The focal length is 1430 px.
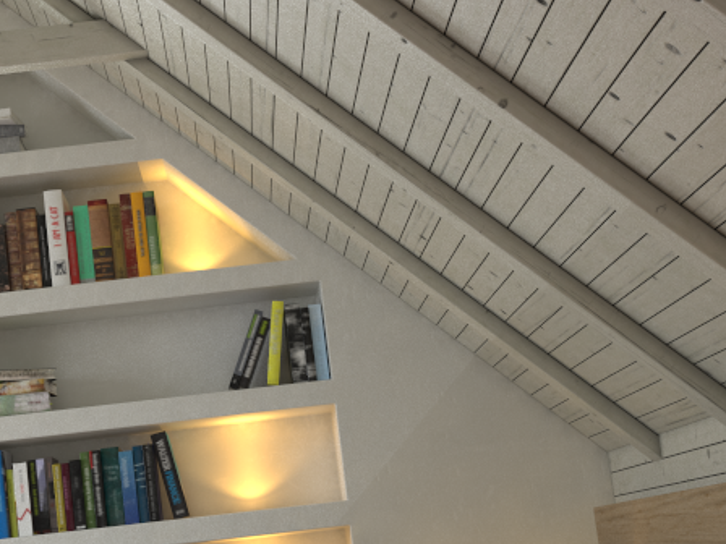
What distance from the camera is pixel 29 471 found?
369 cm

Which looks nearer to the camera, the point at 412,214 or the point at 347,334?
the point at 412,214

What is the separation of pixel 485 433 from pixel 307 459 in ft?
1.66

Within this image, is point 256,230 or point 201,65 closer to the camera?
point 201,65

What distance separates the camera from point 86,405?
12.8 ft

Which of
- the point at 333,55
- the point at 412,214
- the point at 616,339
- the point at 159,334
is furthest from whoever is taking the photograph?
the point at 159,334

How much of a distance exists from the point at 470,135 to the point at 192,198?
5.61 ft

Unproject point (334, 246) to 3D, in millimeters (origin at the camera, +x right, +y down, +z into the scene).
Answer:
(-77, -65, 3802)

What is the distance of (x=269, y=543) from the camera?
12.7ft

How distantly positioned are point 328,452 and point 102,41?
129cm

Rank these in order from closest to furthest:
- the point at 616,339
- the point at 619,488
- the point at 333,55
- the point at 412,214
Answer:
1. the point at 333,55
2. the point at 616,339
3. the point at 412,214
4. the point at 619,488

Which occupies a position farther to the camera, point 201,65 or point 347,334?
point 347,334

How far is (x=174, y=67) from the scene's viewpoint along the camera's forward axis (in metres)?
3.32

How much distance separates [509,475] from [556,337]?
69cm

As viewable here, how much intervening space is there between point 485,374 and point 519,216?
120 centimetres

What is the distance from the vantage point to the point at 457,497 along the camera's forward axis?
3.72 meters

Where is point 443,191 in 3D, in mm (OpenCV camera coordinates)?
(150, -150, 2760)

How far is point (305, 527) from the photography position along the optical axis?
145 inches

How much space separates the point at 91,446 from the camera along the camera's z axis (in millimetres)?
3878

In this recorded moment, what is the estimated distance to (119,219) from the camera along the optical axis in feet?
12.6

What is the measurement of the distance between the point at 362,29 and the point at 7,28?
5.98 feet

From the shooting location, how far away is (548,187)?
8.00 ft

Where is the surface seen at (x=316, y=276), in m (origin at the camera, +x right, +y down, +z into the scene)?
(-0.12, 0.01, 3.82)
